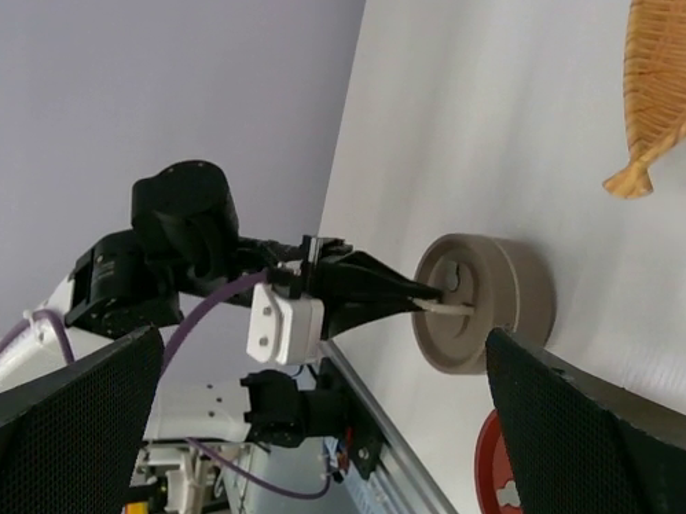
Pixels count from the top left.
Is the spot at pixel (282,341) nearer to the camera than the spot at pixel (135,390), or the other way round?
the spot at pixel (135,390)

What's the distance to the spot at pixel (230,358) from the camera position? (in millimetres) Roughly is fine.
approx. 993mm

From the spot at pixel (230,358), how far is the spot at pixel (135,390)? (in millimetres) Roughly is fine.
approx. 894mm

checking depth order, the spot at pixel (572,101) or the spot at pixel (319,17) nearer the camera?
the spot at pixel (572,101)

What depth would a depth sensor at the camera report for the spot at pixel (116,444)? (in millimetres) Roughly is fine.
approx. 116mm

